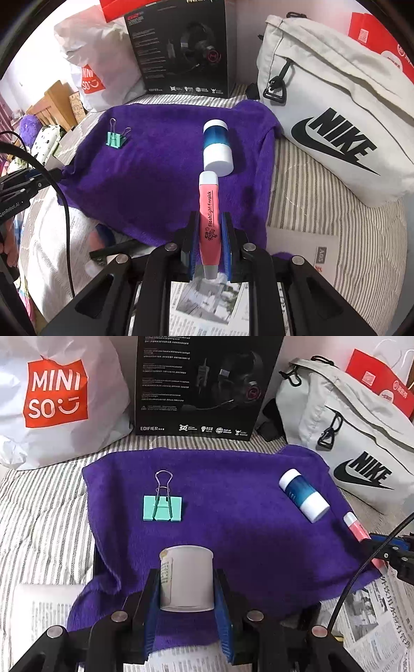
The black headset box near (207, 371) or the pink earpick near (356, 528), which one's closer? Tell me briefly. Going with the pink earpick.
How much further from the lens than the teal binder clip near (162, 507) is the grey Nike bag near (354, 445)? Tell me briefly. The grey Nike bag near (354, 445) is farther by 6.8cm.
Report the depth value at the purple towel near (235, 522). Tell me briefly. 25.3cm.
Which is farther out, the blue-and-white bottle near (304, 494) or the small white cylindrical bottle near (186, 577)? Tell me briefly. I'd go with the blue-and-white bottle.
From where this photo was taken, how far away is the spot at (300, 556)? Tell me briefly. About 23.9cm.
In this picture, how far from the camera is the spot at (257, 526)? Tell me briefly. It's about 25.7cm away.
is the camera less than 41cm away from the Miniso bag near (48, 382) yes
